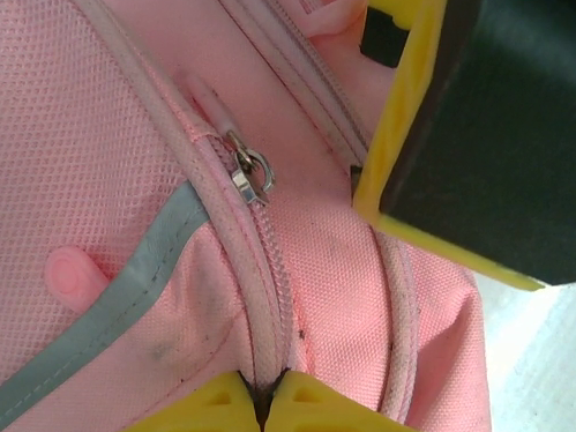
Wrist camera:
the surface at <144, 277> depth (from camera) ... 94 mm
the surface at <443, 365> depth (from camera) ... 132 mm
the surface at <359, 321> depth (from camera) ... 116 mm
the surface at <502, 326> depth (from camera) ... 204 mm
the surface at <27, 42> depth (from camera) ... 103 mm
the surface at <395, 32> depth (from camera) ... 141 mm
